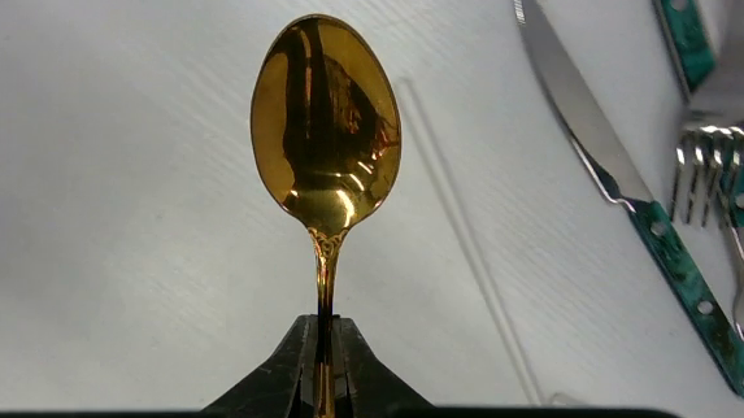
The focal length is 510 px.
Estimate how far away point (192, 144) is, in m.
0.251
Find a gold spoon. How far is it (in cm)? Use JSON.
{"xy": [323, 108], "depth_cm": 10.8}
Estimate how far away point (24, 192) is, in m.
0.263
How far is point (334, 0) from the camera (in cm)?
23.3
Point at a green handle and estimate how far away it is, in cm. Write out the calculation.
Location: (649, 218)
Endpoints: (681, 302), (707, 286)
Apparent span = sqrt((707 - 681)^2 + (302 - 286)^2) = 31 px
Physical span: about 1.4 cm
Distance = focal length * physical span / apparent span = 510 * 1.4 / 31 = 23.0 cm
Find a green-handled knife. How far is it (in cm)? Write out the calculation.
Location: (592, 135)
Endpoints: (607, 199), (641, 179)
Apparent span = sqrt((641 - 607)^2 + (199 - 179)^2) = 39 px
Physical span: about 1.7 cm
Distance = focal length * physical span / apparent span = 510 * 1.7 / 39 = 22.2 cm
